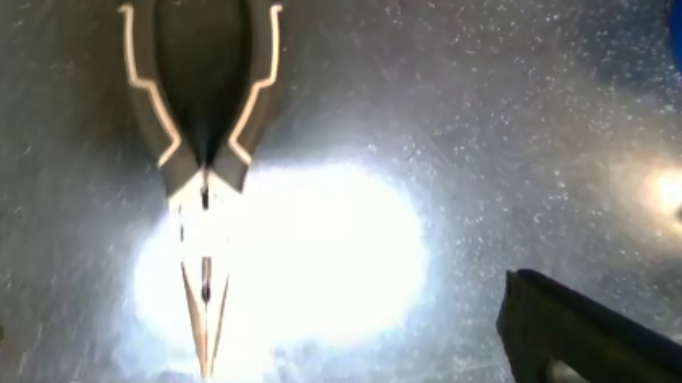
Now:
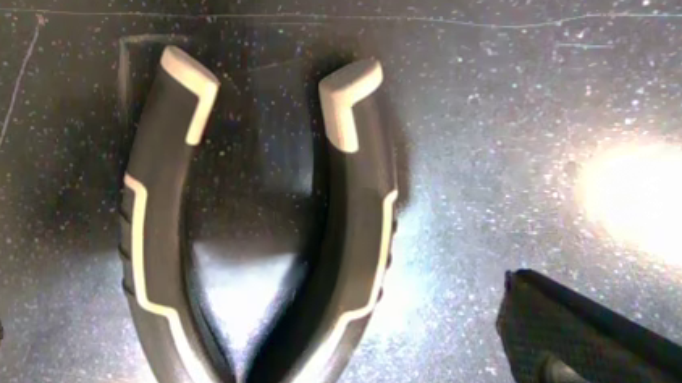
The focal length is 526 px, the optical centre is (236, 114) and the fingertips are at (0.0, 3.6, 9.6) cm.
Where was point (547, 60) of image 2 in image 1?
out of view
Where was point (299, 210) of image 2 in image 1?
[230, 37]
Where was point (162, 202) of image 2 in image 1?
[141, 15]
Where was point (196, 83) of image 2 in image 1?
out of view
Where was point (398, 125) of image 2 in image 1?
out of view
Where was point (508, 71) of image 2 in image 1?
out of view
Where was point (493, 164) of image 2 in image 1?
[350, 2]
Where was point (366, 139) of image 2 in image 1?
out of view
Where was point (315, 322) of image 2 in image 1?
[241, 94]
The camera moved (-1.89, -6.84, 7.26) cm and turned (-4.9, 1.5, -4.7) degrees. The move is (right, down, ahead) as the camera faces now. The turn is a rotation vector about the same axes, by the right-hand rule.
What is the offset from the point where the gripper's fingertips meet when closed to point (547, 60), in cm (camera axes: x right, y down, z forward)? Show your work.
Same point in image 1: out of view, so can't triangulate
Depth by eye ≈ 12.1 cm
Right of the camera = (x - centre x) × depth / focal length = (547 - 236) × 12.1 / 526 = 7.2 cm
Down from the camera = (y - centre y) × depth / focal length = (60 - 114) × 12.1 / 526 = -1.2 cm
From the fingertips = (right, down, depth) - fingertips = (7.2, -1.2, 12.1) - (0.0, 3.6, 9.6) = (7.2, -4.8, 2.5) cm
Between the fingers? no
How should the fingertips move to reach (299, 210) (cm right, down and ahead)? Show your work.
Same point in image 1: (230, 37)
Lens distortion: small
With the camera's turn undone = (230, 37) rotated by (4.9, -1.5, 4.7) degrees = (224, -10)
Parallax in y = -10 - 210 = -220 px
Pixels from centre = -10 - 114 = -124 px
Depth = (focal length × move down - pixels from centre × move ahead) / parallax = (526 × (-6.84) - (-124) × 7.26) / (-220) = (-3597.84 - (-900.24)) / (-220) = -2697.6 / (-220) = 12.3 cm
Right of the camera = (x - centre x) × depth / focal length = (299 - 236) × 12.3 / 526 = 1.5 cm
Down from the camera = (y - centre y) × depth / focal length = (210 - 114) × 12.3 / 526 = 2.2 cm
From the fingertips = (right, down, depth) - fingertips = (1.5, 2.2, 12.3) - (0.0, 3.6, 9.6) = (1.5, -1.4, 2.7) cm
Between the fingers? no
